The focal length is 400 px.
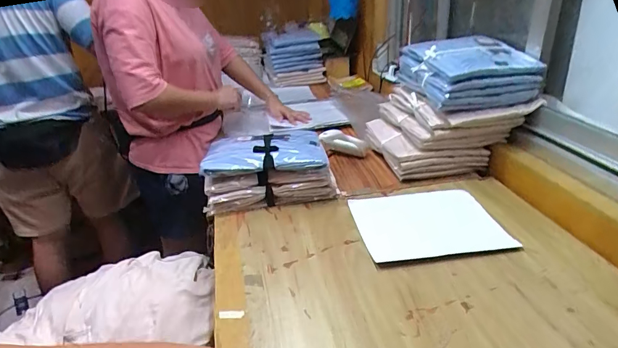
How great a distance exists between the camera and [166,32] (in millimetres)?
1001

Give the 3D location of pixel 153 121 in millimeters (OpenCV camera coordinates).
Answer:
(-412, -138, 1047)

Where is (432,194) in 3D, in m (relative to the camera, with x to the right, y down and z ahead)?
(0.254, 0.043, 0.816)

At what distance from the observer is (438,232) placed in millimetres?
859

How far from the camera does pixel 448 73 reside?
2.593ft

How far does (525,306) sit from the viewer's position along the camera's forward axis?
0.55 metres

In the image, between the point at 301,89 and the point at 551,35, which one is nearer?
the point at 551,35

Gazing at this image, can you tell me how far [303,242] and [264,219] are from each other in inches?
4.37

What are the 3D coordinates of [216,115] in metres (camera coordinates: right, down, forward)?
(-0.284, -0.180, 1.220)

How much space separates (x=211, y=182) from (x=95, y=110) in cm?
83.3

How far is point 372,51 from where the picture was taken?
1730 mm

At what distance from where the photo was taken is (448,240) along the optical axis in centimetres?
86.4

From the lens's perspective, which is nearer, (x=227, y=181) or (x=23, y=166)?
(x=227, y=181)

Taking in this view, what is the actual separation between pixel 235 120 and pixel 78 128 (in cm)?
52.3

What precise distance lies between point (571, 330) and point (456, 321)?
144 mm

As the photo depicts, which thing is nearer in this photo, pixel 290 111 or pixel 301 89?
pixel 290 111

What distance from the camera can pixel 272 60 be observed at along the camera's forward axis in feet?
5.53

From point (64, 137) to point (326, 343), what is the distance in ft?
3.93

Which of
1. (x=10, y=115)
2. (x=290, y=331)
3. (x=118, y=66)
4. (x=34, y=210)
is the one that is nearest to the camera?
(x=290, y=331)

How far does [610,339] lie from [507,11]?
37.17 inches

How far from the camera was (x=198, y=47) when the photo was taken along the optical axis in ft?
3.77

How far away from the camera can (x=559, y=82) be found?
81.9 cm

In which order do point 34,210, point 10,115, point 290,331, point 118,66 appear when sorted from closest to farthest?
point 290,331
point 118,66
point 10,115
point 34,210
